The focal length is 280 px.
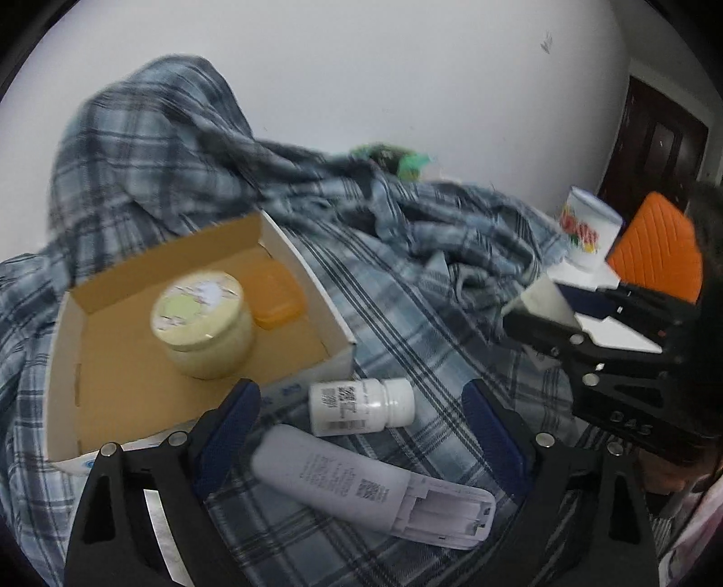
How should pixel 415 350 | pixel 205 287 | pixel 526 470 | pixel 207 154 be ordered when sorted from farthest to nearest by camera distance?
pixel 207 154
pixel 415 350
pixel 205 287
pixel 526 470

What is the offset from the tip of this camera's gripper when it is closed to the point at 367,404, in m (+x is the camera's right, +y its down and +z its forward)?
(0.003, 0.019, 0.013)

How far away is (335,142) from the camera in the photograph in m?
0.46

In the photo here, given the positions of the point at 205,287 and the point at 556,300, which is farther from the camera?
the point at 205,287

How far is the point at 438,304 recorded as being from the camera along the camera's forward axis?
22.0 centimetres

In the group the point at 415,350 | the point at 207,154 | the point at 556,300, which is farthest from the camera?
the point at 207,154

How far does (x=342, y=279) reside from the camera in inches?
9.88

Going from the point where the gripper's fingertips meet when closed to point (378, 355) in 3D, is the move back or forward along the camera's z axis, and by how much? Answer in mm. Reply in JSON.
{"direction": "forward", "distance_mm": 73}

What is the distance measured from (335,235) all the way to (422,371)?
0.17 meters

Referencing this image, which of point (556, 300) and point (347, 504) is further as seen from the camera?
point (556, 300)

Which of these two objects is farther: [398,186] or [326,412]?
[398,186]

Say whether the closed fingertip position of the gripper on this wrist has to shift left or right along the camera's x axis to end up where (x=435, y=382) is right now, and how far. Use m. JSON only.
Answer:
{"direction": "right", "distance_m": 0.053}

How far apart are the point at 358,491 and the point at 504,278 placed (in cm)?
24.2

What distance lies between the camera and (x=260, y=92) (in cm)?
31.6

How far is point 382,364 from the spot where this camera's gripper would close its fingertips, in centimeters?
7.0

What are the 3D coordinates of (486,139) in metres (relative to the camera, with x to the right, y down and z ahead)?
(0.386, -0.511, 0.686)

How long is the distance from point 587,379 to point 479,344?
124 millimetres

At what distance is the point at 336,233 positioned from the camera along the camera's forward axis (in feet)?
0.93

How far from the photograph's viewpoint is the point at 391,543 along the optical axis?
111mm

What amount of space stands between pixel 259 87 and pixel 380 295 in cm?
37.7

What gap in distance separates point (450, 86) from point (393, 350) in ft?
2.14

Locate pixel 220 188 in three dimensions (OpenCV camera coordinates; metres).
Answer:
(-0.156, -0.129, 0.261)

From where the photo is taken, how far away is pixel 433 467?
0.15 m

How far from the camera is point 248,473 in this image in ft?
0.44

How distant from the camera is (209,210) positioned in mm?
271

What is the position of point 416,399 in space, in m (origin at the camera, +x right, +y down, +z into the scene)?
(0.037, 0.064, 0.179)

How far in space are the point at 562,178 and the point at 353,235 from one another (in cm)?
178.8
